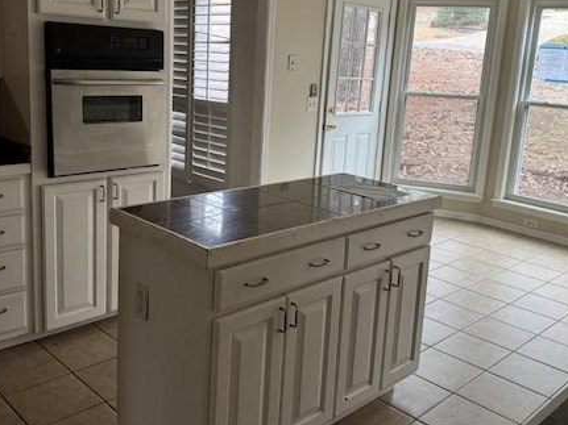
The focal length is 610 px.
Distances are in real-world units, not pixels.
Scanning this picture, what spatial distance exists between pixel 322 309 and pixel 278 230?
380 millimetres

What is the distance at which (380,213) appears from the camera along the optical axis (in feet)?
7.59

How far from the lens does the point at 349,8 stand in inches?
197

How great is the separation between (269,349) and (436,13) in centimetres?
437

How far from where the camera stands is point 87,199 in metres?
3.07

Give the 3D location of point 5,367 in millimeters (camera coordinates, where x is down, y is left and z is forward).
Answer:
(719, 1291, 2868)

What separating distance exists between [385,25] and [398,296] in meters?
3.56

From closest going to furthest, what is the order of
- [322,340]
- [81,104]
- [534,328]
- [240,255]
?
[240,255], [322,340], [81,104], [534,328]

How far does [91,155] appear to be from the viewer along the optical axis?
9.78ft

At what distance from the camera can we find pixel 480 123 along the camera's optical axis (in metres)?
5.51

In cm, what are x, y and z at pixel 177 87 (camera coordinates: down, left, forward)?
(-107, 91, 513)

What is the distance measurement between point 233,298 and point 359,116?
151 inches

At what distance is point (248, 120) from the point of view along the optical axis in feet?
15.2

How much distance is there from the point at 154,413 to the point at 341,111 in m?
3.63

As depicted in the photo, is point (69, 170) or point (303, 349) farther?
point (69, 170)

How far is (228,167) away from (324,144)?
0.85 meters

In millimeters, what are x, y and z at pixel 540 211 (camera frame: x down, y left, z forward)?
(-15, -2215, 5280)

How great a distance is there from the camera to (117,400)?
2.29 meters

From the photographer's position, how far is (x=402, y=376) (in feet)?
8.84

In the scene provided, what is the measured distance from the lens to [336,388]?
2.36 m

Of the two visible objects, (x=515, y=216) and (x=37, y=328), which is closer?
(x=37, y=328)

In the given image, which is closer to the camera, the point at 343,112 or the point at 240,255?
the point at 240,255

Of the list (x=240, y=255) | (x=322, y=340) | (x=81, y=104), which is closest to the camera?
(x=240, y=255)
